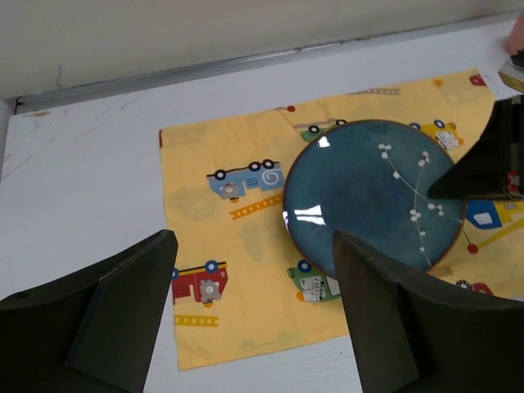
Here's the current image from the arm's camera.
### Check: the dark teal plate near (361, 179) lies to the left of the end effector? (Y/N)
N.

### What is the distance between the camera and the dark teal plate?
17.0 inches.

